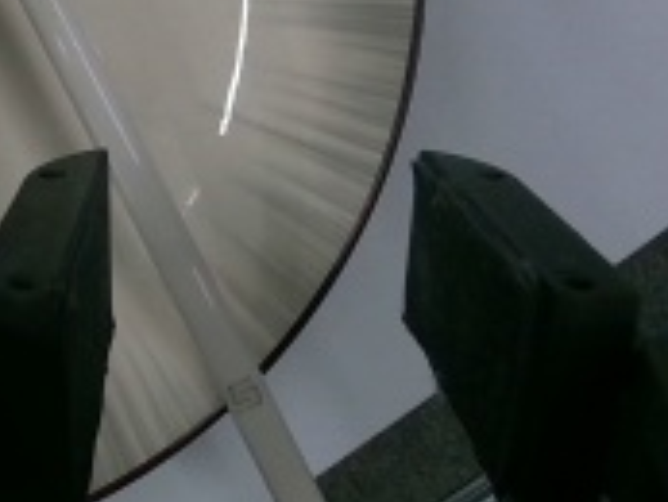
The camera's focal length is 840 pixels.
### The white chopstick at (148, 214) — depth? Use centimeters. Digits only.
13.3

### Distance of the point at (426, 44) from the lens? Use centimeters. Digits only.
16.0

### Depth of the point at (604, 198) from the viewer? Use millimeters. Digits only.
182

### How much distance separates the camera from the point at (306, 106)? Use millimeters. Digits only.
139

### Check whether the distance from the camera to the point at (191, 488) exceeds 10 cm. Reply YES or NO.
YES

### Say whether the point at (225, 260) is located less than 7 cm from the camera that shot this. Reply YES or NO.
NO

